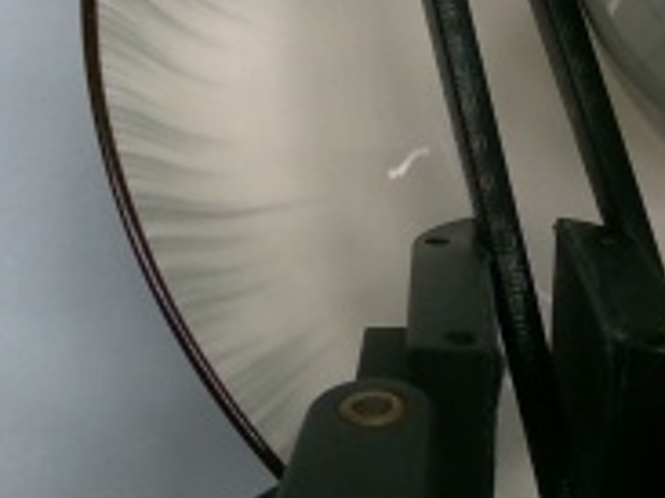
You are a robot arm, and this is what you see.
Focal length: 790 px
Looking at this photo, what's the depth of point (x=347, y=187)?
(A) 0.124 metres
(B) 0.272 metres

A

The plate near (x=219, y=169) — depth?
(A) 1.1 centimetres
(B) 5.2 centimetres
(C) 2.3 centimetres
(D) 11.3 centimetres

D

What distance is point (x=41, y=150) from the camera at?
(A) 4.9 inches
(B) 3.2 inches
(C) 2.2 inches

A

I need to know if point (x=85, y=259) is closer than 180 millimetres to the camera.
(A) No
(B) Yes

B

